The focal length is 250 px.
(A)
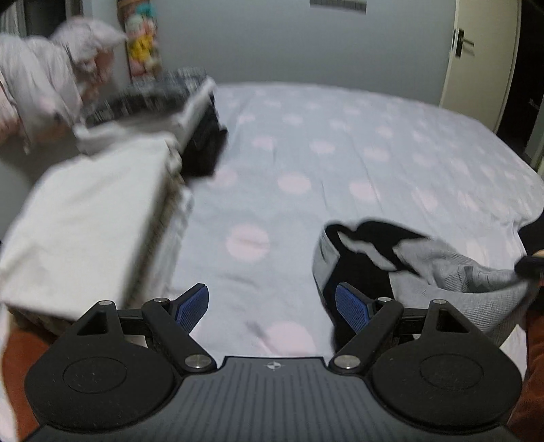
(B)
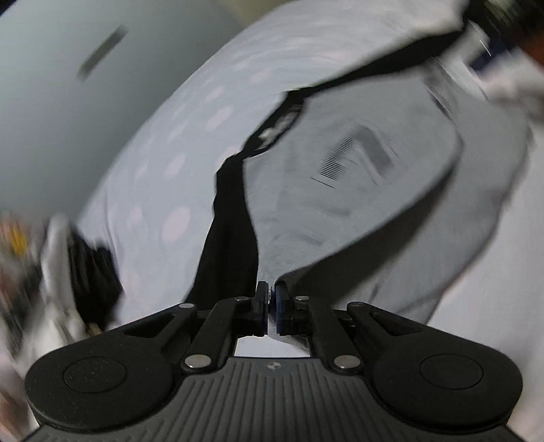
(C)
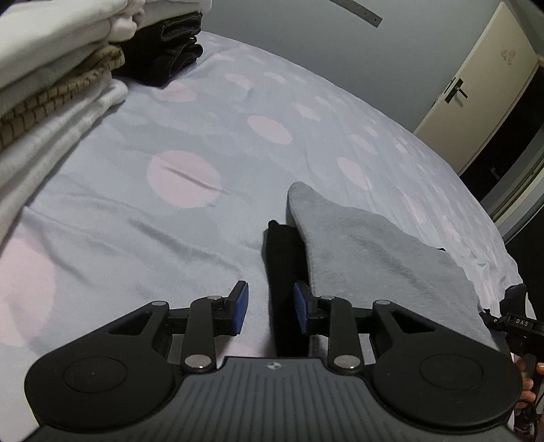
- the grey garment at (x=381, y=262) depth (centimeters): 23.1
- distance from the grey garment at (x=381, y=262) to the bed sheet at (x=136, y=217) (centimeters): 22.3
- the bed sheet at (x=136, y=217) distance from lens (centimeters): 16.5
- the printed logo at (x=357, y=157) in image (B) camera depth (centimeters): 25.4
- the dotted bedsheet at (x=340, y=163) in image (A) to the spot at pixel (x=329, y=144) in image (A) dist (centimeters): 10.0
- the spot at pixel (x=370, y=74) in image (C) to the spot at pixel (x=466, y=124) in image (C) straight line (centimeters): 119.3
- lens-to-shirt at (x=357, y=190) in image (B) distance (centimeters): 23.6
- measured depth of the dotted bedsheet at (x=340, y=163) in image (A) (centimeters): 57.5
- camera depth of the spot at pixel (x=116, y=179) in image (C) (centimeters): 17.9
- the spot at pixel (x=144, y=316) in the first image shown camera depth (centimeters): 8.4
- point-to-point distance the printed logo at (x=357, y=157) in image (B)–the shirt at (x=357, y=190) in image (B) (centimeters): 4.6
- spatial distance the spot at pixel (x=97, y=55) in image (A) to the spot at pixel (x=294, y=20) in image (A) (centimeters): 138.9
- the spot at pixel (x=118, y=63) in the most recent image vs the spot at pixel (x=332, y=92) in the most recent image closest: spot at pixel (x=118, y=63) in the most recent image
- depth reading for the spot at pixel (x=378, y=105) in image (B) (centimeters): 27.2
